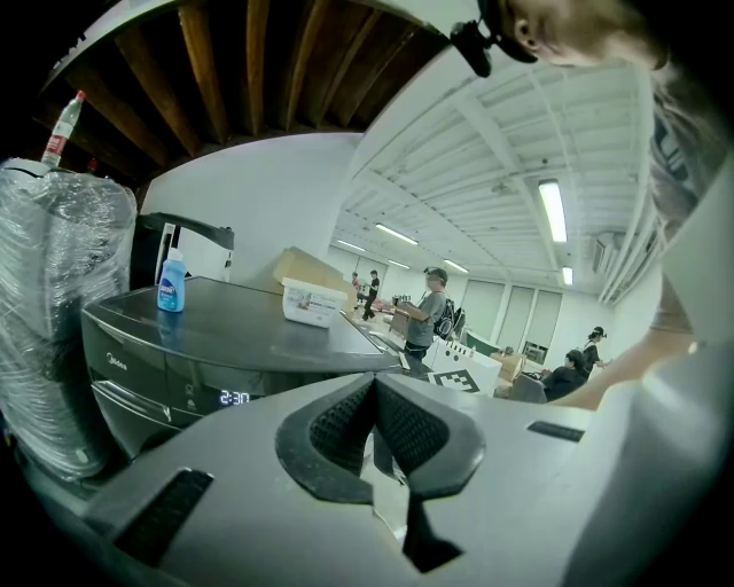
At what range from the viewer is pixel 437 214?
9.393 ft

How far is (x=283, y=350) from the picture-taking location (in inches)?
10.10

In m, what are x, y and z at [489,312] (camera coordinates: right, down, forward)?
(3.568, 0.637, 4.565)

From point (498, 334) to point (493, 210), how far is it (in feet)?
12.534

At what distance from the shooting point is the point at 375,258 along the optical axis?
207.13 inches

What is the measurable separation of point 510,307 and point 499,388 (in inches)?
106.59

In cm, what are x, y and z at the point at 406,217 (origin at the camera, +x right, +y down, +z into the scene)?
(74.8, -150.8, 332.3)

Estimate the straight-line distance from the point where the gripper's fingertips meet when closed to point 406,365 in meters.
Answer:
1.010

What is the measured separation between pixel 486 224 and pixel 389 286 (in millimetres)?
3845

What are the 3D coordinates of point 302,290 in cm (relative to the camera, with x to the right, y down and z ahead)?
(-16.2, -0.1, 39.8)

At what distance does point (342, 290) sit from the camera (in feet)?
3.661

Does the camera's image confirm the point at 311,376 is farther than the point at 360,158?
No

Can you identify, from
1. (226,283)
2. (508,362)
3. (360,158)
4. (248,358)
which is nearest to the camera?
(248,358)

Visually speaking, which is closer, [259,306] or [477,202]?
[259,306]

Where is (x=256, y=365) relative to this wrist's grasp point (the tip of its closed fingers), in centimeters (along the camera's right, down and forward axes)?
(-15.7, 4.4, 8.4)

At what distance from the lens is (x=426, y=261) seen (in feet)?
16.013

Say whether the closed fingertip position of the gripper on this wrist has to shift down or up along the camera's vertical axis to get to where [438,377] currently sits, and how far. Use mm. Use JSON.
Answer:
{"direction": "down", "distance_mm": 68}

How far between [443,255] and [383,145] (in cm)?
373.8

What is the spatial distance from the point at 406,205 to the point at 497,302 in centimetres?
406.2

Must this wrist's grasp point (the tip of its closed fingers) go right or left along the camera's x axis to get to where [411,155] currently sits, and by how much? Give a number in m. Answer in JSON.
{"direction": "right", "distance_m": 0.479}

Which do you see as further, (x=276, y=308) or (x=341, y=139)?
(x=341, y=139)

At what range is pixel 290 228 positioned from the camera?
140.9cm

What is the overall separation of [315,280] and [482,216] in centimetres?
276.8

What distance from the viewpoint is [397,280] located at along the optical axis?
5.857m

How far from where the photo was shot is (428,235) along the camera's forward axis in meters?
3.851

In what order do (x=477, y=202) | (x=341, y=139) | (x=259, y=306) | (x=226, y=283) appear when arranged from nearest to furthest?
(x=259, y=306)
(x=226, y=283)
(x=341, y=139)
(x=477, y=202)

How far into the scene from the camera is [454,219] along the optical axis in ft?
9.275
